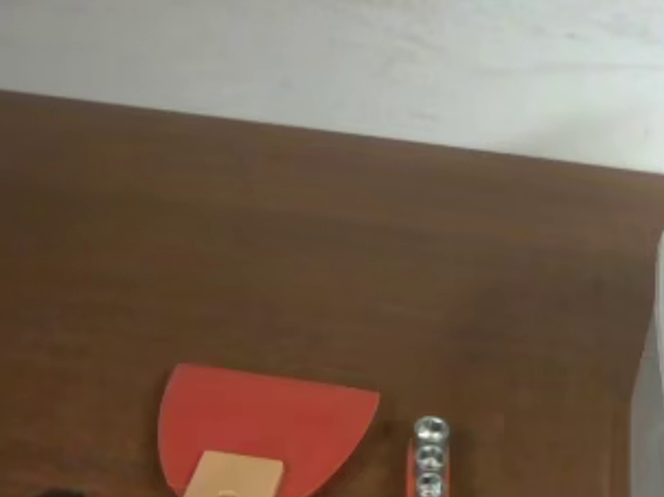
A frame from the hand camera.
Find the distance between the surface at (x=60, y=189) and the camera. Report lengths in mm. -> 526 mm
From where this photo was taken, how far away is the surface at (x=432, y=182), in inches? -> 22.0 in
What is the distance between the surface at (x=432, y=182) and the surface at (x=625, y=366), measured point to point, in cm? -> 23.2 cm
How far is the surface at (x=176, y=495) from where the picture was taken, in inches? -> 11.8 in
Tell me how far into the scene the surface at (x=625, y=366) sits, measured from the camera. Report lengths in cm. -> 37.5 cm
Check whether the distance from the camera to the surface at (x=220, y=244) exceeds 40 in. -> no
